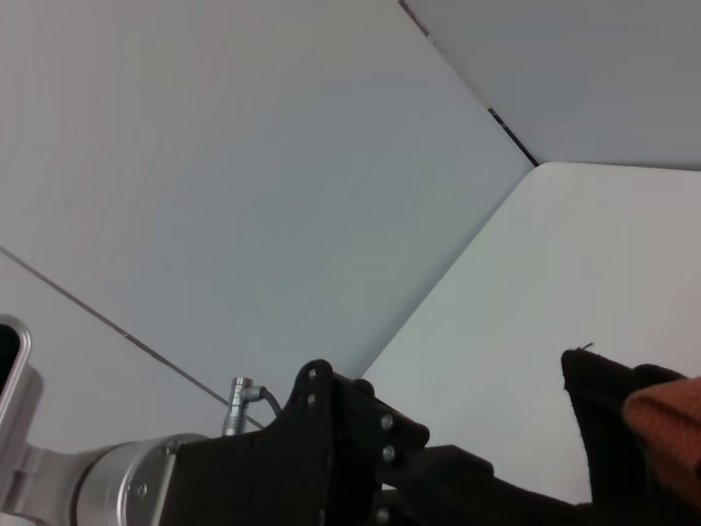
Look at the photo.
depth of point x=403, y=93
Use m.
0.660 m
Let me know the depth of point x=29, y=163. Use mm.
543 mm
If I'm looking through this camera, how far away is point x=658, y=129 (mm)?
531 mm
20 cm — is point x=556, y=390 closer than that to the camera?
no
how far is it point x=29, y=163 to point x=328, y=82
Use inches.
10.6 in
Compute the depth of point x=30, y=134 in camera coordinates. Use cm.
54.0 cm
